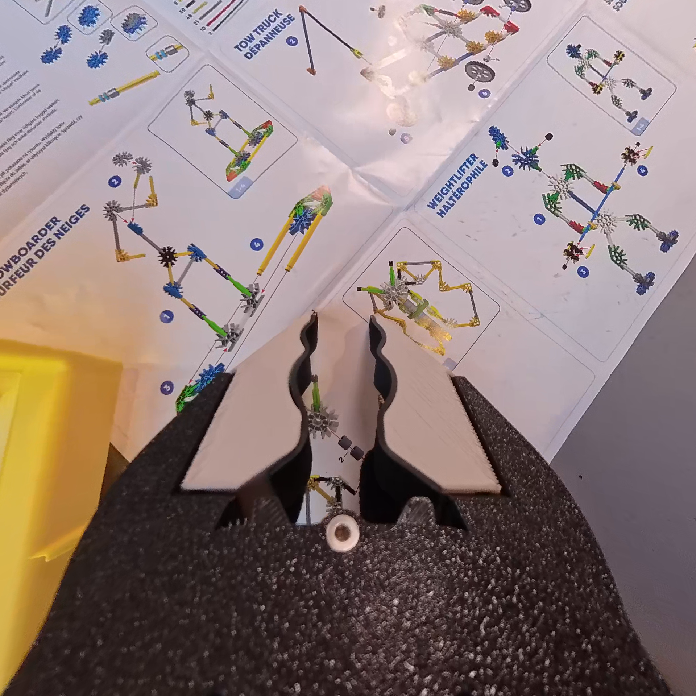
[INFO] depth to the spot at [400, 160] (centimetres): 16.7
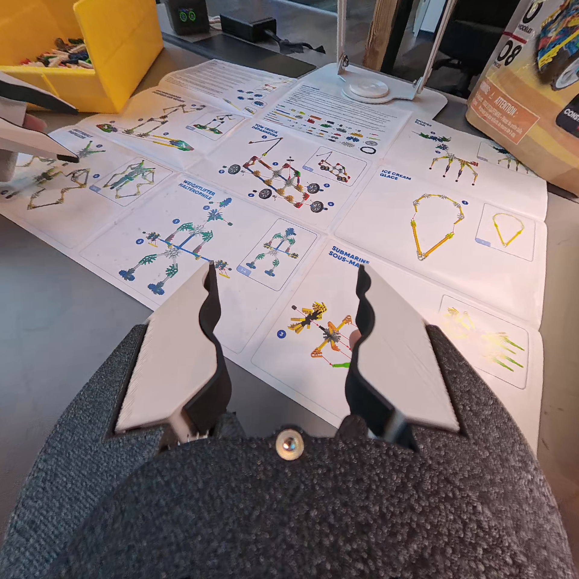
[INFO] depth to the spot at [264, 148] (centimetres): 31.2
